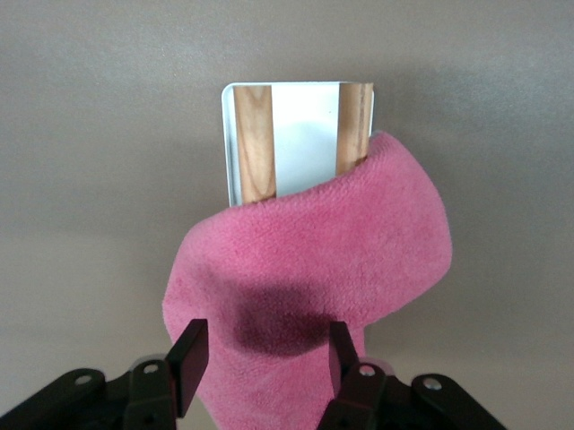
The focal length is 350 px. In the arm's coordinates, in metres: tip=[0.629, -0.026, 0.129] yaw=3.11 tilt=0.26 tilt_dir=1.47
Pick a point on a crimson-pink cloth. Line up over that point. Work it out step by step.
Crimson-pink cloth: pixel (345, 250)
Where the gripper would land: (268, 350)
Gap right in the image ≈ 0.035 m
Gap up in the image ≈ 0.048 m
Image right, in the arm's axes = (cos(yaw), sin(yaw)) = (cos(3.11), sin(3.11)) = (-1.000, 0.032)
Image up, in the arm's axes = (-sin(yaw), cos(yaw)) = (-0.032, -1.000)
Move = gap right × image right + gap up × image up = 0.035 × (-1.000, 0.032) + 0.048 × (-0.032, -1.000) = (-0.037, -0.047) m
New position = tip + move = (0.629, -0.026) + (-0.037, -0.047) = (0.592, -0.073) m
Distance to move = √((-0.037)² + (-0.047)²) = 0.060 m
Already lined up (within 0.02 m)? 0.060 ≥ 0.02, so no
